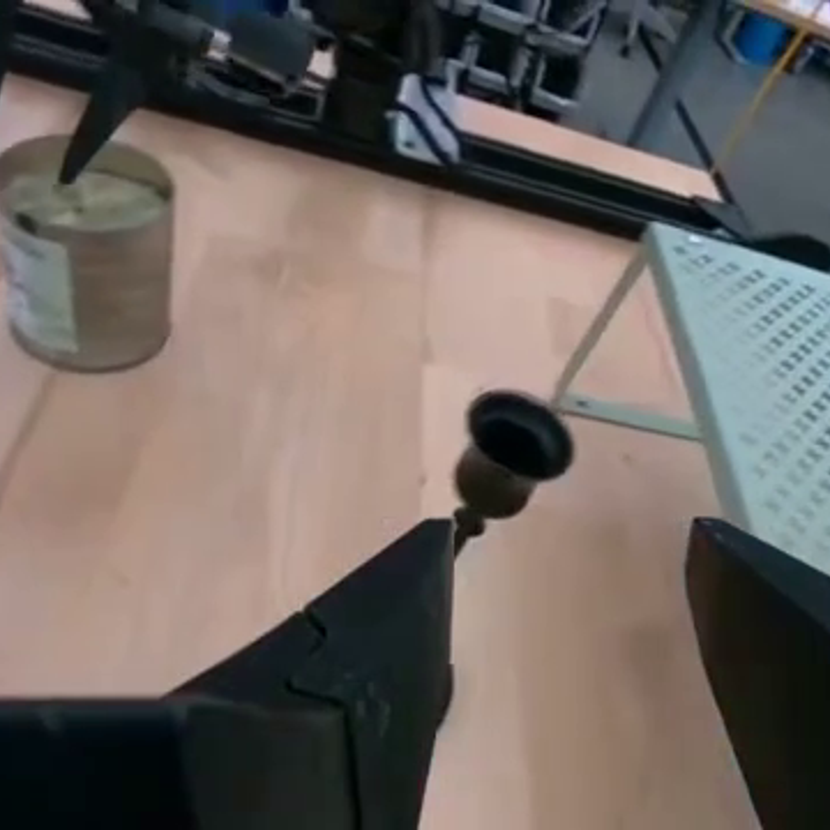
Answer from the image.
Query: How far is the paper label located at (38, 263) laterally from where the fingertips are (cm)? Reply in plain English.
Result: To line the gripper up with the paper label located at (38, 263), it needs to move 21.4 centimetres left.
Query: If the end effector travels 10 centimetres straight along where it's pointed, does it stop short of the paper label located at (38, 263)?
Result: Yes.
